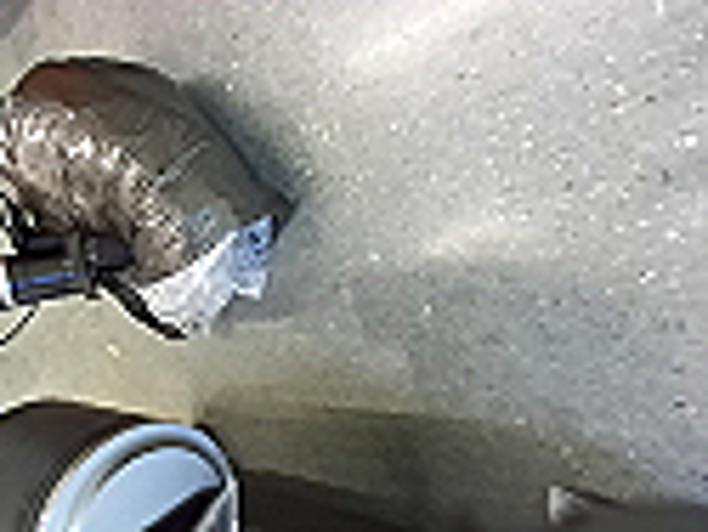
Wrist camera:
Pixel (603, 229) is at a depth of 36.4 cm.
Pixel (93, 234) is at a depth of 49.8 cm.
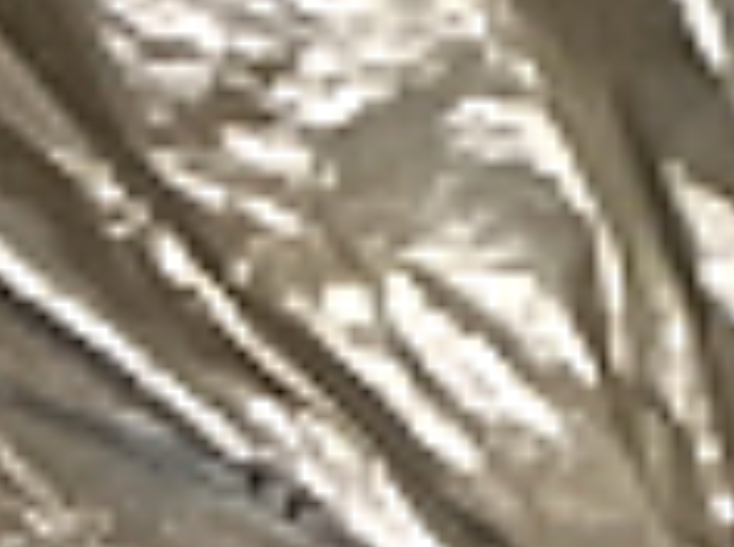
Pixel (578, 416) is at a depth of 12.4 cm.
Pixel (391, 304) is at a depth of 12.9 cm.
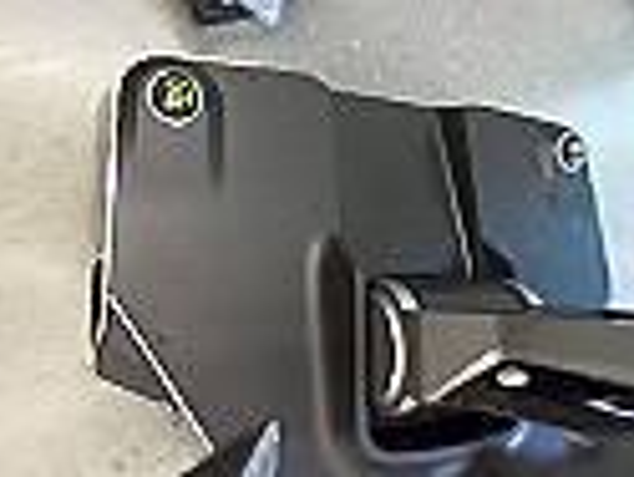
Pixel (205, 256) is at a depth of 44.7 cm.
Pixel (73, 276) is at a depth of 69.2 cm.
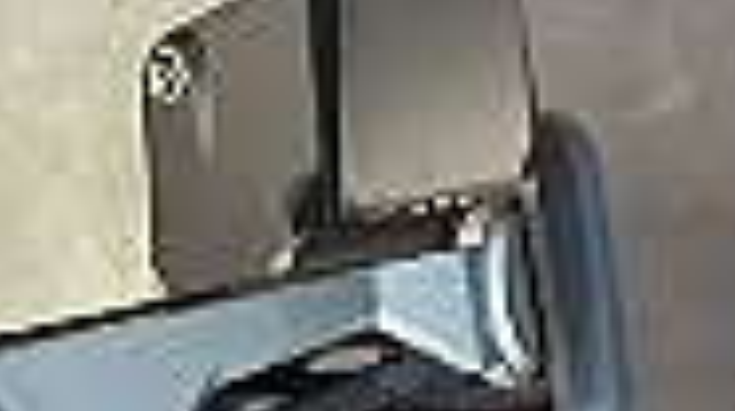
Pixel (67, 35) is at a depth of 122.2 cm.
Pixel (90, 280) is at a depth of 123.4 cm.
